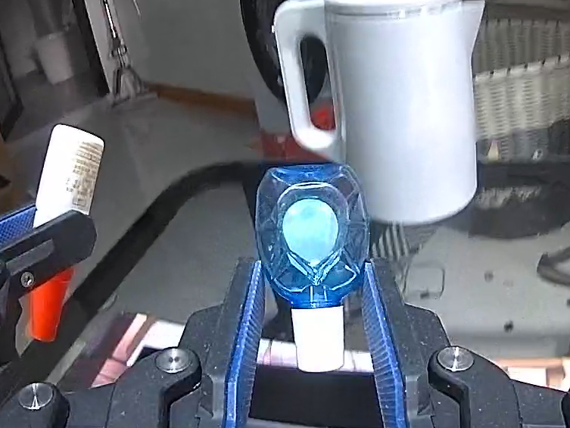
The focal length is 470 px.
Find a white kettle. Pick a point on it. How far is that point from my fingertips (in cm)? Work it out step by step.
Where the fingertips would meet: at (315, 286), depth ≈ 12.9 cm
White kettle: at (397, 37), depth ≈ 37.5 cm
Ahead = object depth − fingertip depth = 37.5 − 12.9 = 24.6 cm
Right of the fingertips ≈ 7.0 cm
Down from the fingertips ≈ -13.7 cm
Total distance = √(ahead² + right² + down²) = √(24.6² + 7.0² + (-13.7)²) = 29.0 cm
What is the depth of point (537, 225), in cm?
40.9
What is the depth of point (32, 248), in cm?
13.5
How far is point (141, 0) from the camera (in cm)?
210.9
